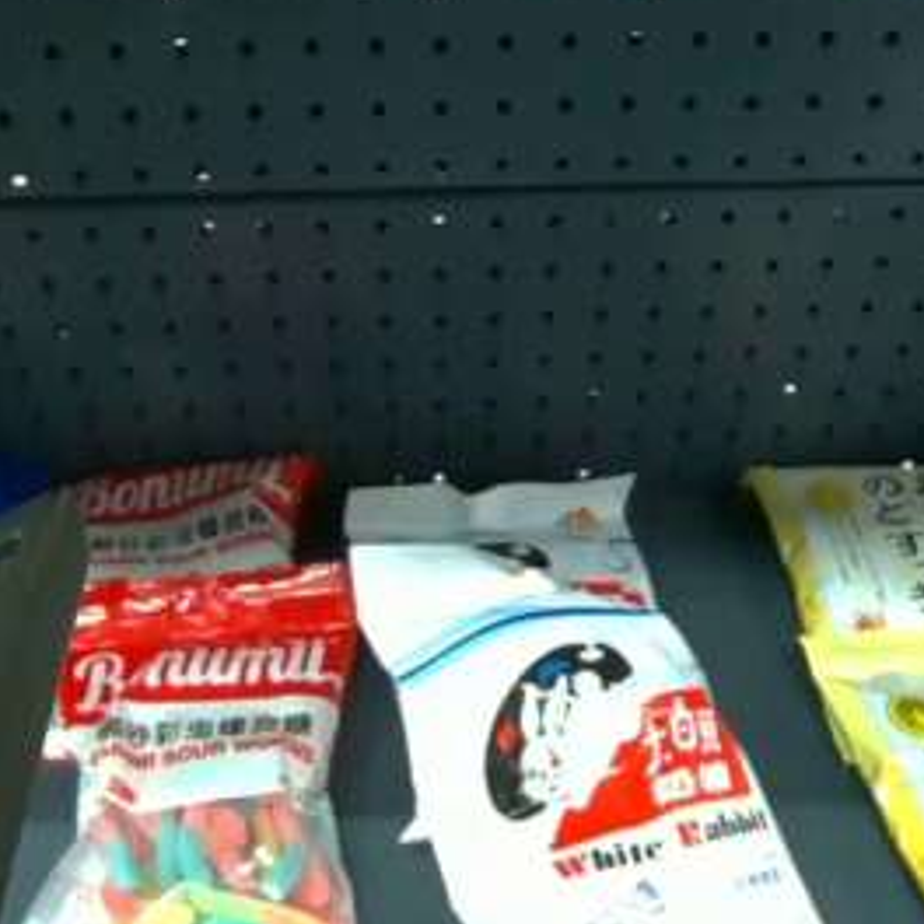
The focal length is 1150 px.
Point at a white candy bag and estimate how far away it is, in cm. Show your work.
Position in the image: (631, 904)
Opposite edges: (429, 825), (725, 729)
Span in pixels = √((725 − 429)² + (825 − 729)²) = 311 px
Real span ≈ 11.6 cm
Depth = focal length × real span / span in pixels = 1150 × 11.6 / 311 = 42.9 cm
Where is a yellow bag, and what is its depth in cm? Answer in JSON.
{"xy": [904, 701], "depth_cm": 47.6}
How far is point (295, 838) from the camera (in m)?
0.429
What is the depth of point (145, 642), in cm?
47.7
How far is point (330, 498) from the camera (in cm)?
58.6
